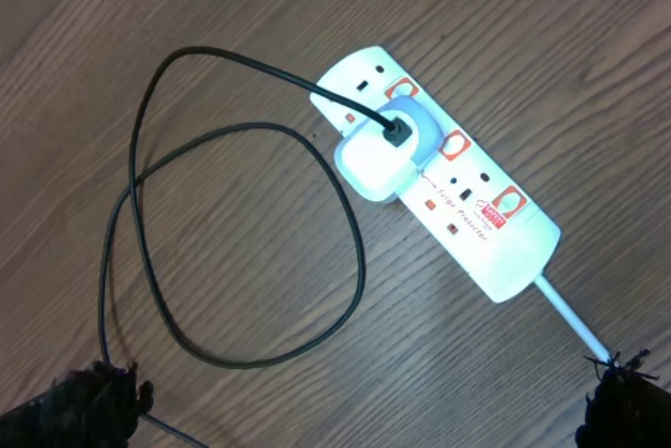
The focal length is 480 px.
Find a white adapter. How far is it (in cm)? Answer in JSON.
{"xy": [422, 165], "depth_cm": 31.1}
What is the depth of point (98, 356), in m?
0.413
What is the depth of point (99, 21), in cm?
43.4
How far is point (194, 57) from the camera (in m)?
0.408
